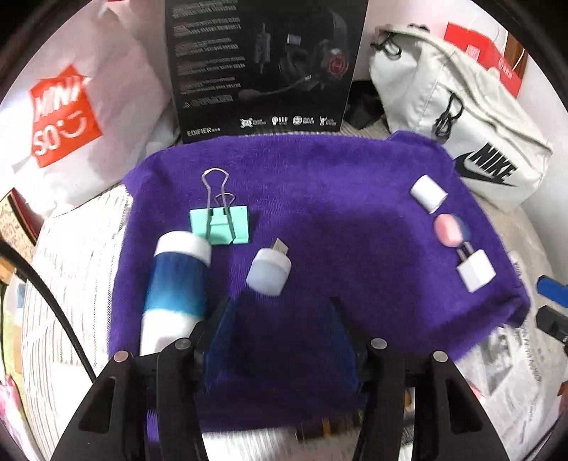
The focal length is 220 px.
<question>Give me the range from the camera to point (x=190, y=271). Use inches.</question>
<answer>4 inches</answer>
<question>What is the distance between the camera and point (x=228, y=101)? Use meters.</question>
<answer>0.20 meters</answer>
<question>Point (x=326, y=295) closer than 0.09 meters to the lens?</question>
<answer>no</answer>
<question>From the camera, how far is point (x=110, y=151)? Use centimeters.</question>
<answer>15 centimeters</answer>
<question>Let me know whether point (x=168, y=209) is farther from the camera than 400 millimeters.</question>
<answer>no</answer>
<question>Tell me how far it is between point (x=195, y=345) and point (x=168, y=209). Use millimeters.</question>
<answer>115 millimeters</answer>
